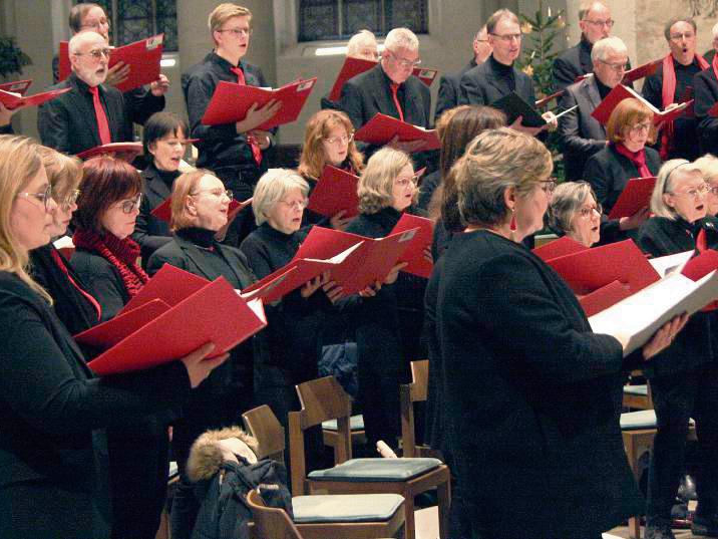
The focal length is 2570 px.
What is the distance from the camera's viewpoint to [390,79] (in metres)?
14.0

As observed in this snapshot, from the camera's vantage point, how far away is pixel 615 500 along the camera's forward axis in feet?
19.1

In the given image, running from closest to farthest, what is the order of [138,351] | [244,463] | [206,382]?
[138,351] < [206,382] < [244,463]

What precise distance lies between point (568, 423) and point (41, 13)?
60.1 ft

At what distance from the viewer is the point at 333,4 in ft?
80.2

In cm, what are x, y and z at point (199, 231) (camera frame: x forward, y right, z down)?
(942, -59, -14)

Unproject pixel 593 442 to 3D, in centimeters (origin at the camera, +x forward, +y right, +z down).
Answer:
(576, 53, 39)

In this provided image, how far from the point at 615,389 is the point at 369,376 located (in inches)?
211

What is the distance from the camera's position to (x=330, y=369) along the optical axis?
1244 cm

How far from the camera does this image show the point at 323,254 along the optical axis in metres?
9.71

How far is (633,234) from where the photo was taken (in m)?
13.1

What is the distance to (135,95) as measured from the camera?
13.8 meters

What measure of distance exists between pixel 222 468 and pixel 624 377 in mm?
1476

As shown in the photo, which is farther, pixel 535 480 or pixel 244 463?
pixel 244 463

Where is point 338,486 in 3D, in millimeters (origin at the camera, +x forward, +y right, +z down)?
(9506, -76, 801)

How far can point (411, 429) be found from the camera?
409 inches

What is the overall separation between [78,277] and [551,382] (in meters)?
1.97

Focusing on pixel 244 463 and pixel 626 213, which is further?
pixel 626 213

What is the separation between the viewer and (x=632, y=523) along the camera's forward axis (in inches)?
450

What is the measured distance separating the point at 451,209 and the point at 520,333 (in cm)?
97

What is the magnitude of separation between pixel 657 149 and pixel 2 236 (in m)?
10.5

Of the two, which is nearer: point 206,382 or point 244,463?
point 206,382

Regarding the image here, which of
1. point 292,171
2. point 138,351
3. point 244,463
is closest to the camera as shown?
point 138,351
